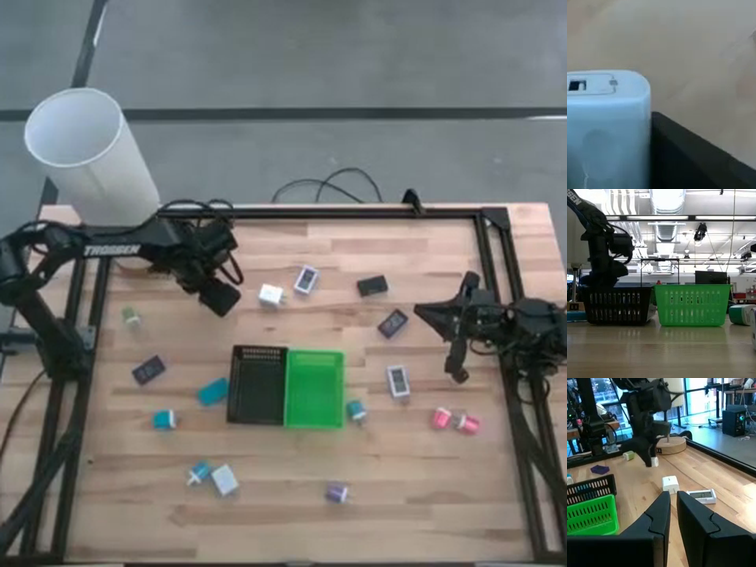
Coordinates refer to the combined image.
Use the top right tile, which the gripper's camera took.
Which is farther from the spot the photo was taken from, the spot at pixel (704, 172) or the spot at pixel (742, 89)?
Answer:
The spot at pixel (742, 89).
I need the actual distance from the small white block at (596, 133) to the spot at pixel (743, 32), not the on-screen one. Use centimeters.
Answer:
About 8.0 centimetres.
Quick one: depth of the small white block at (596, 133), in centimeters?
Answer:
About 8.3 centimetres.
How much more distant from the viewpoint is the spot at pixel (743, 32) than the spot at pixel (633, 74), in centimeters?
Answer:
About 4.0 centimetres.
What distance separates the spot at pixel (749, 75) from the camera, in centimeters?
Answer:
About 14.6 centimetres.
